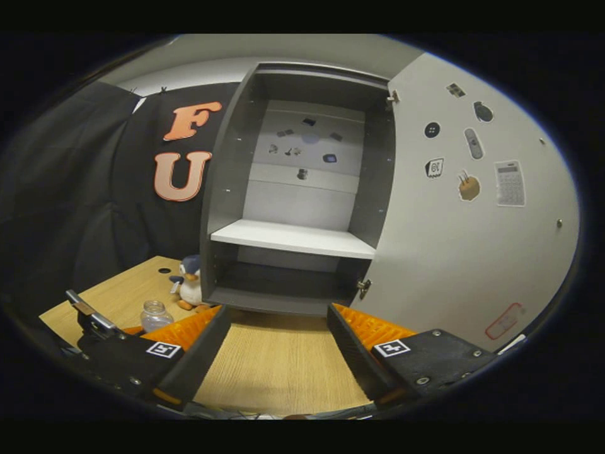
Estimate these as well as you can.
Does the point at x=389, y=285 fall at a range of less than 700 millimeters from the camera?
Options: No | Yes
Yes
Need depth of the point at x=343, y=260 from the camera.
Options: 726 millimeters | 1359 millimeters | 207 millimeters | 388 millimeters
726 millimeters
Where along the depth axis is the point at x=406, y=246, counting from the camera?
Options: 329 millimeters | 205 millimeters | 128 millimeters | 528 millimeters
329 millimeters
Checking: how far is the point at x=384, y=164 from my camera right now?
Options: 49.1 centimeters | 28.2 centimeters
49.1 centimeters
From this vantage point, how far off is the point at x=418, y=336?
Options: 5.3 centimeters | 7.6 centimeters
7.6 centimeters
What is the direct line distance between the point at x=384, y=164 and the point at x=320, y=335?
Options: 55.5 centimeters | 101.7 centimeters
55.5 centimeters
